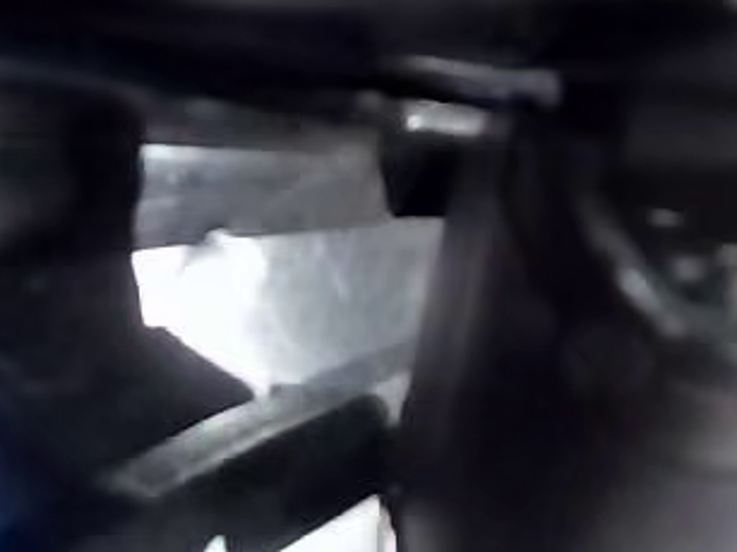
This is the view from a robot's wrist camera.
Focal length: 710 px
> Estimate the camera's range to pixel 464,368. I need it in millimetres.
74
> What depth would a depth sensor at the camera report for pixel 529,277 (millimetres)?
62
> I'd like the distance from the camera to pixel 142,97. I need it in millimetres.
66
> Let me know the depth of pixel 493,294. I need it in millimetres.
67
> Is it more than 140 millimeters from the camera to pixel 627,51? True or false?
False.
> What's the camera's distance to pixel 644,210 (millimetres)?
59
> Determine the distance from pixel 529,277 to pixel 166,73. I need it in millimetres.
37
